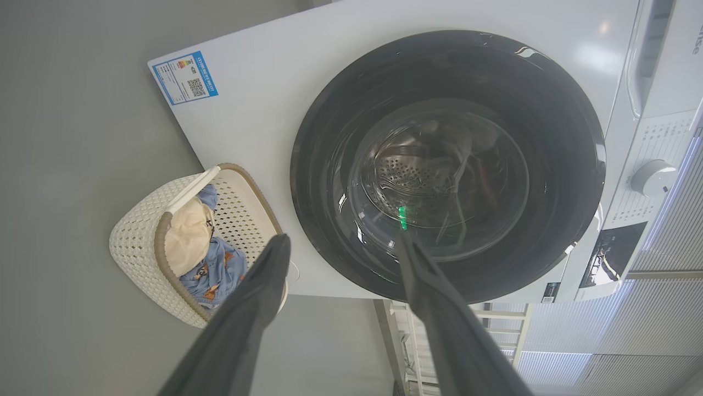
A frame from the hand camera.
Input: How long would a straight line from the knob seen at [653, 177] to the spot at pixel [92, 270] be, in centimetres? Reply in plain English.
Output: Best guess: 77.7 cm.
Input: Under 20 cm from the camera, the spot at pixel [92, 270]? Return a boolean.
Output: false
Input: Estimate how far from the lens the knob seen at [653, 177] is. Measure in centimetres. Reply in plain English.
Output: I'd say 35.7 cm.
Input: Let me know the depth of the spot at pixel [162, 77]. Measure in centimetres. Reply in plain English.
Output: Maybe 42.8 cm.
